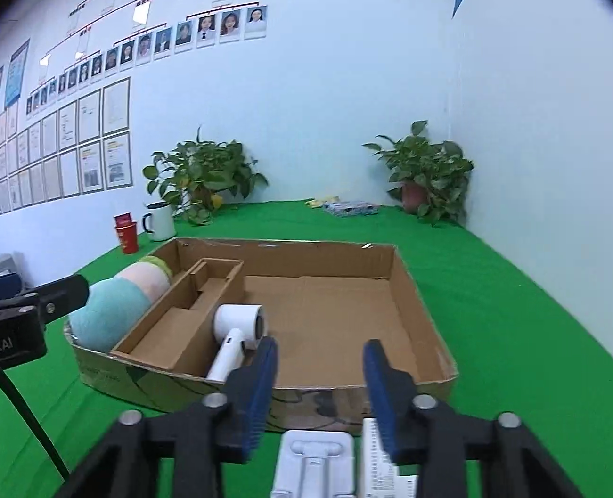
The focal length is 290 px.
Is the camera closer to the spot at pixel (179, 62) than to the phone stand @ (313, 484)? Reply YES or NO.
NO.
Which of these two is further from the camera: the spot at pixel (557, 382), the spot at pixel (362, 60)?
spot at pixel (362, 60)
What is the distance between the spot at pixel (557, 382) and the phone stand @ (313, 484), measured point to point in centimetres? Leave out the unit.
34.2
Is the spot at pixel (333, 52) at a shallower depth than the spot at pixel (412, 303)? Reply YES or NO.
NO.
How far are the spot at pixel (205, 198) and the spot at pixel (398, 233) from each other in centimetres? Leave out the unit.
73.0
